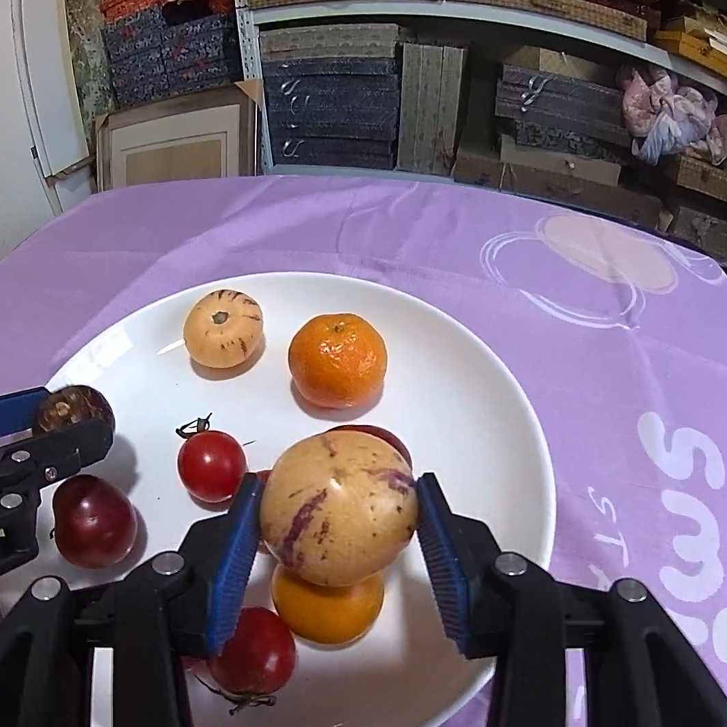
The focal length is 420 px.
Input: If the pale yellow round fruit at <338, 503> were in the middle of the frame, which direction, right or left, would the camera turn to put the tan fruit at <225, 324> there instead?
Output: left
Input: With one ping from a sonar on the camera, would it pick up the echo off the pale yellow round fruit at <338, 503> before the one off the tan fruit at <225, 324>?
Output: yes
